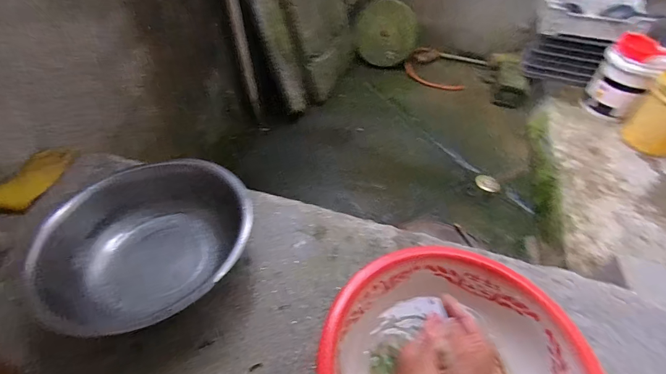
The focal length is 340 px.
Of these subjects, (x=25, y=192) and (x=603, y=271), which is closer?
(x=25, y=192)

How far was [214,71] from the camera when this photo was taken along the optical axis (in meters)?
1.708

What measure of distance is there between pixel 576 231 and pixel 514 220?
0.335m

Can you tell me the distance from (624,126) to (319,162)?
1.728 m

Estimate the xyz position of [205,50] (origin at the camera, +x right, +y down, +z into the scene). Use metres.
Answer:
(-0.606, -0.650, 1.638)

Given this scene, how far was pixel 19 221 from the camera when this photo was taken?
0.762 metres

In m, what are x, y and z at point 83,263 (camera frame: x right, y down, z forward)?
(-0.443, 0.137, 0.613)

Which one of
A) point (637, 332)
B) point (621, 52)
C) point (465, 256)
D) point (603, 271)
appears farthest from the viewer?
point (621, 52)

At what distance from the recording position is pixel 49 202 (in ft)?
2.771

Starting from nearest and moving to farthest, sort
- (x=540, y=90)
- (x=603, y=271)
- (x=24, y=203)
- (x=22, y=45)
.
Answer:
(x=24, y=203), (x=22, y=45), (x=603, y=271), (x=540, y=90)

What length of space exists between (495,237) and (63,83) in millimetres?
1921

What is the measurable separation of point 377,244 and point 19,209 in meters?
0.795

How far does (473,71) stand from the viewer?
251.7 cm

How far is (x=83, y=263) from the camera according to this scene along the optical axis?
24.15 inches

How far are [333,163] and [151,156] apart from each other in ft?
3.210

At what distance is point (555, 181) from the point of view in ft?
5.655

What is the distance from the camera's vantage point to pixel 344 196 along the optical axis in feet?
6.141

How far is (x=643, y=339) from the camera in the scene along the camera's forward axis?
1.915ft

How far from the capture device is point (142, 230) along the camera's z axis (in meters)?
0.696

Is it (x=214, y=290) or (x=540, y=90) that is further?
(x=540, y=90)

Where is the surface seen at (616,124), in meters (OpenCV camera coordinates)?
(1.614, -0.356, 1.960)

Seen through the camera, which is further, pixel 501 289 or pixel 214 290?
pixel 214 290

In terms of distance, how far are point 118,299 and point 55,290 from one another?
0.093 metres
